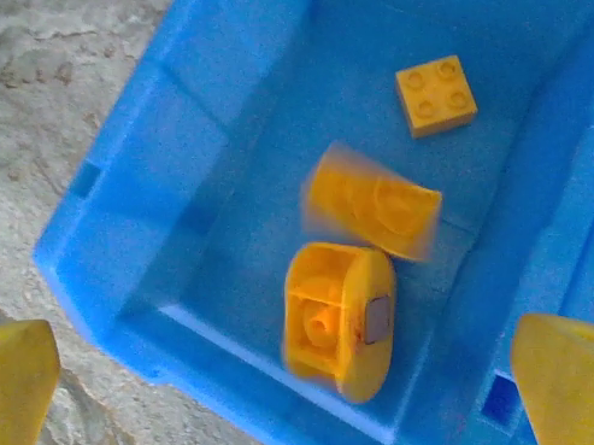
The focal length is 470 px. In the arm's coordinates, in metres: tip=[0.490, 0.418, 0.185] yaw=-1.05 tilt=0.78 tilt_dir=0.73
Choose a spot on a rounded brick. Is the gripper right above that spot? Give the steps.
Rounded brick: at (340, 321)
Going straight down, the gripper lands at: (334, 328)
Error right in the image: about 0.003 m
Error up in the image: about 0.003 m
Image right, in the arm's axes = (cos(yaw), sin(yaw)) = (cos(-1.05), sin(-1.05)) = (0.498, -0.867)
Image up, in the arm's axes = (-sin(yaw), cos(yaw)) = (0.867, 0.498)
Move = error right * image right + error up * image up = 0.003 * (0.498, -0.867) + 0.003 * (0.867, 0.498) = (0.004, -0.001) m
Goal = tip + move = (0.490, 0.418) + (0.004, -0.001) = (0.494, 0.417) m
Distance to move = sqrt(0.004^2 + (-0.001)^2) = 0.004 m
Lined up (within 0.02 m)? 0.004 < 0.02, so yes
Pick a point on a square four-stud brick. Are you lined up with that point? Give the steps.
Square four-stud brick: at (436, 95)
Going straight down, the gripper lands at: (334, 328)
Error right in the image: about 0.054 m
Error up in the image: about 0.108 m
Image right, in the arm's axes = (cos(yaw), sin(yaw)) = (cos(-1.05), sin(-1.05)) = (0.498, -0.867)
Image up, in the arm's axes = (-sin(yaw), cos(yaw)) = (0.867, 0.498)
Move = error right * image right + error up * image up = 0.054 * (0.498, -0.867) + 0.108 * (0.867, 0.498) = (0.121, 0.007) m
Goal = tip + move = (0.490, 0.418) + (0.121, 0.007) = (0.611, 0.425) m
Distance to move = sqrt(0.121^2 + 0.007^2) = 0.121 m
Lined up (within 0.02 m)? 0.121 >= 0.02, so no
